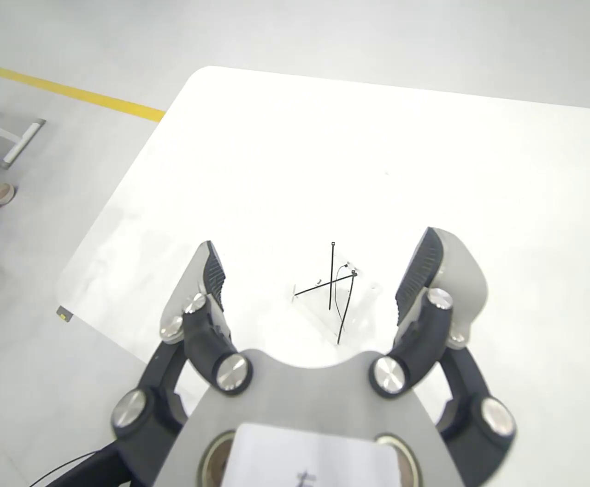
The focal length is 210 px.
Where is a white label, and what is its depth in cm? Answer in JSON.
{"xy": [265, 455], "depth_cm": 4.3}
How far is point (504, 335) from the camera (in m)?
0.247
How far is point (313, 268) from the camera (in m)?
0.312
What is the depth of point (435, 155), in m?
0.332
